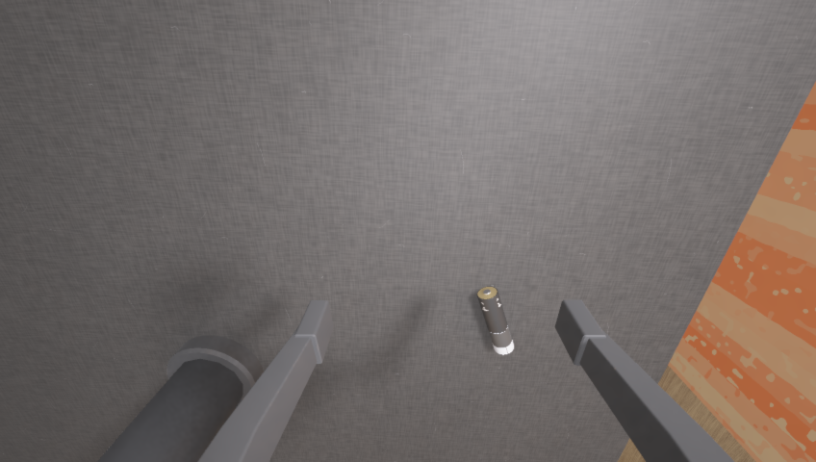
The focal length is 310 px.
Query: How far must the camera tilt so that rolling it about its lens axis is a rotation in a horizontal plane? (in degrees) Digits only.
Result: 24
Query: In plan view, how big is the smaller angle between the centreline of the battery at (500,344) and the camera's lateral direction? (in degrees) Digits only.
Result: 70
